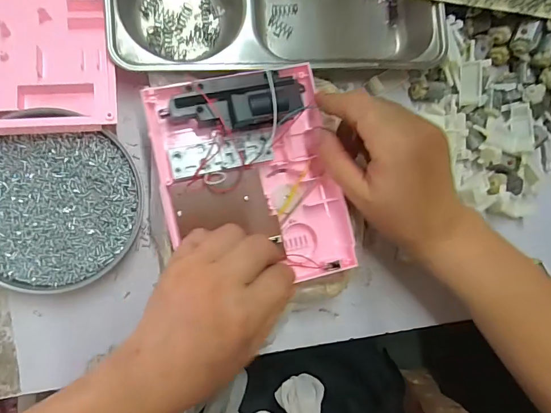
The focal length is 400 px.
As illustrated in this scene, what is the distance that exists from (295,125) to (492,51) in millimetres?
224

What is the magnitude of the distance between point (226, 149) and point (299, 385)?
21.3 centimetres

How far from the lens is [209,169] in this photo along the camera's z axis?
0.29 metres

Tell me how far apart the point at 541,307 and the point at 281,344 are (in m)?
0.19

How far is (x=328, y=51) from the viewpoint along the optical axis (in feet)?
1.22

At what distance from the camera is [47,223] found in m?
0.29

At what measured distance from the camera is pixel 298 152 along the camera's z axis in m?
0.32

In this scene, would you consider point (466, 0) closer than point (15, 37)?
No

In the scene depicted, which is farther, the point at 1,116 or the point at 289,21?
the point at 289,21

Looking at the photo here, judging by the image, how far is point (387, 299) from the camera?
0.37m

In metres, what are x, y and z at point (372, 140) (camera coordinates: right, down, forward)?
(0.063, -0.043, 0.269)

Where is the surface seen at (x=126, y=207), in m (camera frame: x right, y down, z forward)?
(-0.120, 0.001, 0.311)

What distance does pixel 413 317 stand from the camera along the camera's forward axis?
1.237ft

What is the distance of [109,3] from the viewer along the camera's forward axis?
0.29 meters

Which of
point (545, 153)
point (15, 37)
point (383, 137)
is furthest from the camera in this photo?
point (545, 153)

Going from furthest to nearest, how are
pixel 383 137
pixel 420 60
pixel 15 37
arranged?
1. pixel 420 60
2. pixel 15 37
3. pixel 383 137

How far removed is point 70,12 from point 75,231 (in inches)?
6.84

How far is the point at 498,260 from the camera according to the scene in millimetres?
306

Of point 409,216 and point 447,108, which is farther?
point 447,108

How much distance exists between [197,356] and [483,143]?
1.025 ft

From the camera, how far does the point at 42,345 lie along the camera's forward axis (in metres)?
0.30

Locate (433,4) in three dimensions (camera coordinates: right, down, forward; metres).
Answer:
(0.136, -0.175, 0.360)

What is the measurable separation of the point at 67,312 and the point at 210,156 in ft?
0.56
